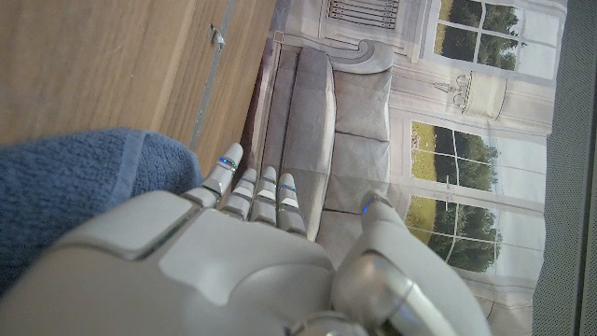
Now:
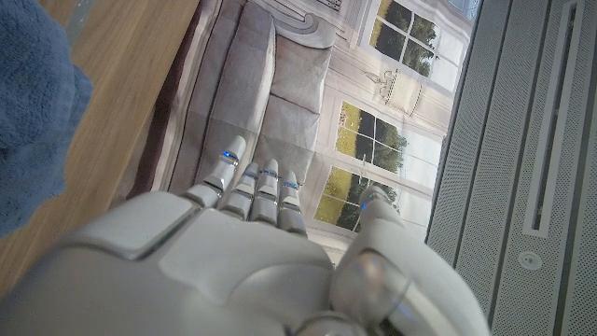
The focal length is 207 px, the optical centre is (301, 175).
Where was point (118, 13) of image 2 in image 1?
[215, 108]
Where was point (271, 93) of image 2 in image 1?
[336, 131]
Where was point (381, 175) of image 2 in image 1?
[471, 197]
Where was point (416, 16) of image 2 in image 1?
[488, 5]
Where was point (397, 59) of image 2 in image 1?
[471, 59]
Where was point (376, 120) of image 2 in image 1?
[454, 134]
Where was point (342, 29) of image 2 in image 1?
[401, 46]
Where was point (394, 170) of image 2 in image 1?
[487, 188]
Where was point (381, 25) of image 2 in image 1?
[444, 29]
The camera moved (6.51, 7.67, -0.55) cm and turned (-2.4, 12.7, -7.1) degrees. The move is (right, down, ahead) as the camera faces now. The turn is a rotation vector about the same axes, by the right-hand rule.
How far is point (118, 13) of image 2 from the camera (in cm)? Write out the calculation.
Match in image 1: (215, 108)
Lens distortion: small, but non-square pixels can throw off triangulation
Estimated depth ≈ 27.9 cm
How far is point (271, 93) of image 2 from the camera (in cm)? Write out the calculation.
Match in image 1: (336, 131)
Lens distortion: small, but non-square pixels can throw off triangulation
Estimated depth ≈ 55.4 cm
